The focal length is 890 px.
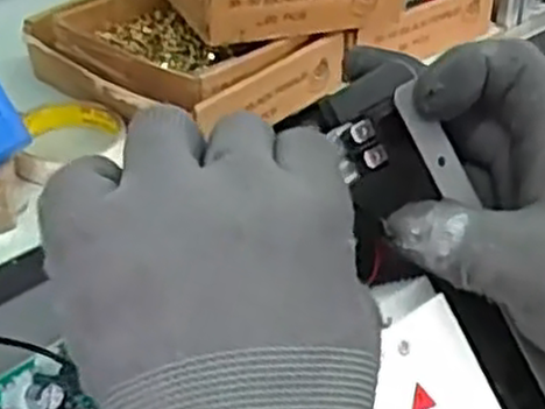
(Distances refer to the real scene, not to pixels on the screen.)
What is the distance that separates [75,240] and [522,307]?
15.0 cm

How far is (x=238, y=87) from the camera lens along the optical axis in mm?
672

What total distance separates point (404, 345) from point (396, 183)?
0.059m

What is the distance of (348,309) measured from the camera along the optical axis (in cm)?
24.1

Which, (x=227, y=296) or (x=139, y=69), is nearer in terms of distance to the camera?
(x=227, y=296)

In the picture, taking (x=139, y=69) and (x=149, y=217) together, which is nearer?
(x=149, y=217)

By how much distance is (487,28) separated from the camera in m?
0.827

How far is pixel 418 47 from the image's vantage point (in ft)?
2.581

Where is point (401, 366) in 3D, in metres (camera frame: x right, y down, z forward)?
(0.044, 0.056, 0.307)

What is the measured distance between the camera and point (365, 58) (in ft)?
1.109

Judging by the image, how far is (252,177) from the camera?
9.58 inches

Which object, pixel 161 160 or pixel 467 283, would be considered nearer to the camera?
pixel 161 160

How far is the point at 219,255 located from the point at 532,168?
138 millimetres

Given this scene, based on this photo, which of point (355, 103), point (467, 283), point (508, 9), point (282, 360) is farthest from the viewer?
point (508, 9)

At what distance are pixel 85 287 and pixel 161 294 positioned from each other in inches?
0.84

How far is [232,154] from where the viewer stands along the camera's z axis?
0.253 meters

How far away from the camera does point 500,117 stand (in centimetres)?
32.5

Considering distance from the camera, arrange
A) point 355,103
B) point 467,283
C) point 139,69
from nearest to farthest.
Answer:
point 467,283 → point 355,103 → point 139,69

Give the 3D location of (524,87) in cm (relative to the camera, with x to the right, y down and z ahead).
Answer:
(8.9, -4.1, 31.0)

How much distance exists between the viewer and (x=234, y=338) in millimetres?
229

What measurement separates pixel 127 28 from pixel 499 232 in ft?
1.792

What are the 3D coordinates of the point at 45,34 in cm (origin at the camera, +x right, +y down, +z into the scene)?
(-18.8, -14.2, 75.7)

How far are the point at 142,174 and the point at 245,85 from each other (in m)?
0.437
